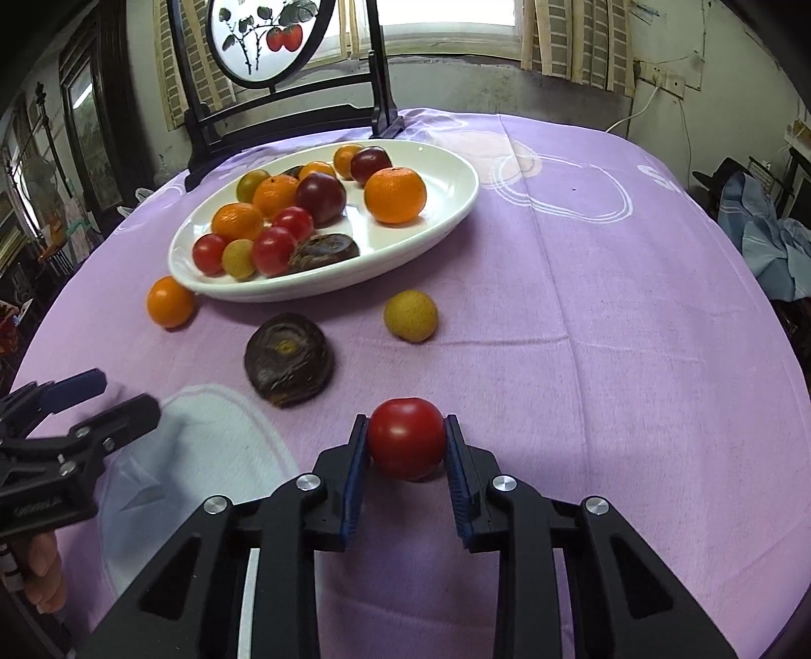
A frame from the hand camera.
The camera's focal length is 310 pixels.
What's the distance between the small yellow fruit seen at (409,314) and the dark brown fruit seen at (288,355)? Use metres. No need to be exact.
0.06 metres.

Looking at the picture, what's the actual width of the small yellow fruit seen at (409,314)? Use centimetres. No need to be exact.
3 centimetres.

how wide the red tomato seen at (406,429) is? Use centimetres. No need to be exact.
3 centimetres.

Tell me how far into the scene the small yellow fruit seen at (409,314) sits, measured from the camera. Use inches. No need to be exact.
6 inches.

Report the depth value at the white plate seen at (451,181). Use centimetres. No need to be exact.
23 centimetres.

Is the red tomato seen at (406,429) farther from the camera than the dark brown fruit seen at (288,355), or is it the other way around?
The dark brown fruit.

